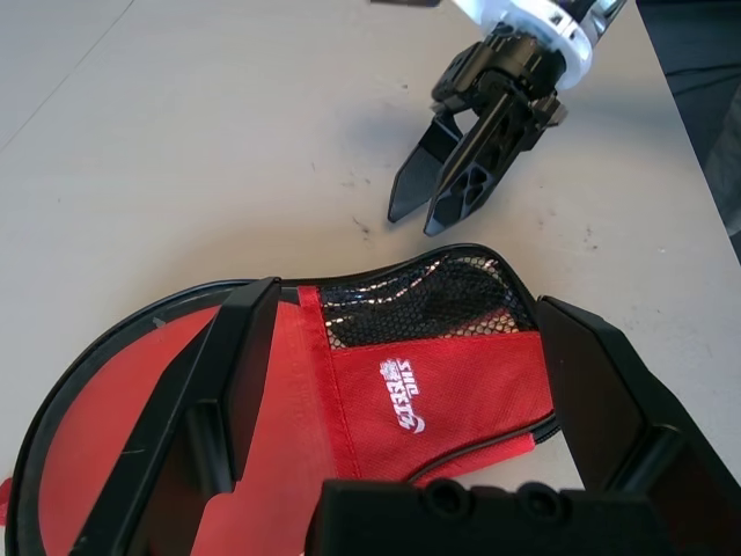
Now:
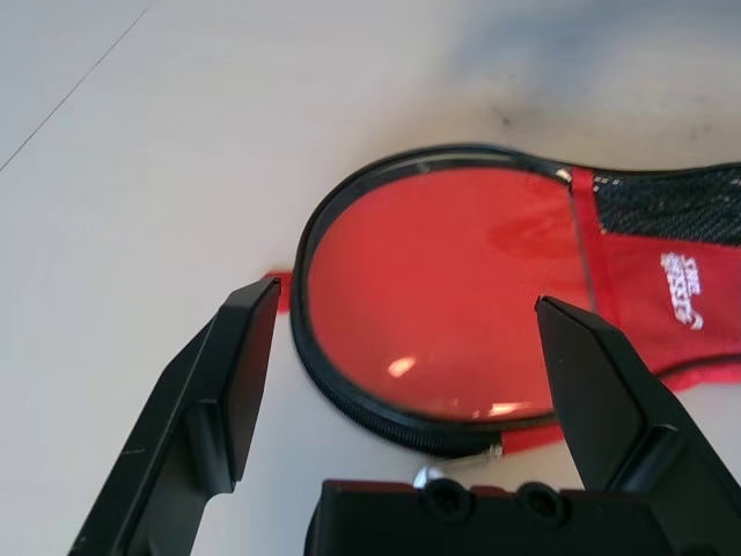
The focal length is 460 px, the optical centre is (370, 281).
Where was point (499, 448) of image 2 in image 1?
out of view
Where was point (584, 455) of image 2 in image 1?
on the gripper
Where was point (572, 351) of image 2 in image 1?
on the gripper
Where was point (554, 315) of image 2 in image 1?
on the gripper
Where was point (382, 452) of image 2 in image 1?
out of view
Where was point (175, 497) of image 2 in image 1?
on the gripper
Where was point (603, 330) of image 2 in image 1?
on the gripper
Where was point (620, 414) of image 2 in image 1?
on the gripper
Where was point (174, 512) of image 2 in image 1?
on the gripper
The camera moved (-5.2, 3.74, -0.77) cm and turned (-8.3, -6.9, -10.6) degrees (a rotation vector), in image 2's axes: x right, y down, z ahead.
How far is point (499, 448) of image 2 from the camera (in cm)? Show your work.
Same point in image 1: out of view, so can't triangulate
Depth: about 19.5 cm
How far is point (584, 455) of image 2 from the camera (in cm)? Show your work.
Same point in image 1: it moves with the camera, so can't triangulate
Depth: about 9.8 cm
